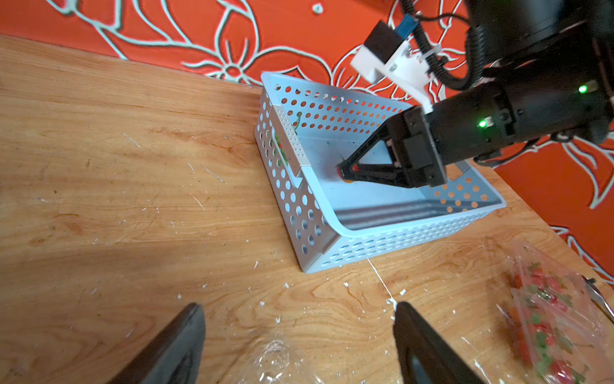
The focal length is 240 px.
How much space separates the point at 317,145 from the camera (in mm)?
372

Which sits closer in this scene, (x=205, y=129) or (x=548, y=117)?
(x=548, y=117)

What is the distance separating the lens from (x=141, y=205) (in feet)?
0.689

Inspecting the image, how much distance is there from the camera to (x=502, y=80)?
0.663 feet

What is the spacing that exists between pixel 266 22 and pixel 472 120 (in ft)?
1.082

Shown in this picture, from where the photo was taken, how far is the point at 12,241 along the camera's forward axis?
0.160 meters

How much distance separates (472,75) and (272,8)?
310mm

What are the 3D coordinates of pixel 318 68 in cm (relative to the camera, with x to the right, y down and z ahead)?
(2.2, -22.8, 46.9)

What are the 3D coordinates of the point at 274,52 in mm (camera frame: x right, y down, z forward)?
(-57, -230, 415)

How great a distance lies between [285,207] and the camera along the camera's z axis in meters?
0.257

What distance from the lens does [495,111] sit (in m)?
0.204

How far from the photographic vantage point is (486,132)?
210mm

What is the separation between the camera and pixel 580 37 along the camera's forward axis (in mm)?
165

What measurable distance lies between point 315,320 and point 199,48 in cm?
38.9

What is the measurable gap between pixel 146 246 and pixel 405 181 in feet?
0.805

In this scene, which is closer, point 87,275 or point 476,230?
point 87,275

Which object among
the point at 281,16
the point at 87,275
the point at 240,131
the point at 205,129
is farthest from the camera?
the point at 281,16

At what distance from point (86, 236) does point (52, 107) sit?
0.148 metres

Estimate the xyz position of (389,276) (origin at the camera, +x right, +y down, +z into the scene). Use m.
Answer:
(0.092, 0.087, 0.281)

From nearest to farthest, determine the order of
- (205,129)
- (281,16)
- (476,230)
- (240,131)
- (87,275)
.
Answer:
(87,275) → (205,129) → (240,131) → (281,16) → (476,230)

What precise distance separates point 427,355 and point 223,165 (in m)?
0.251

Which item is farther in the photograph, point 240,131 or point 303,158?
point 240,131

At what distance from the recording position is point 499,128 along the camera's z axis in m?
0.206
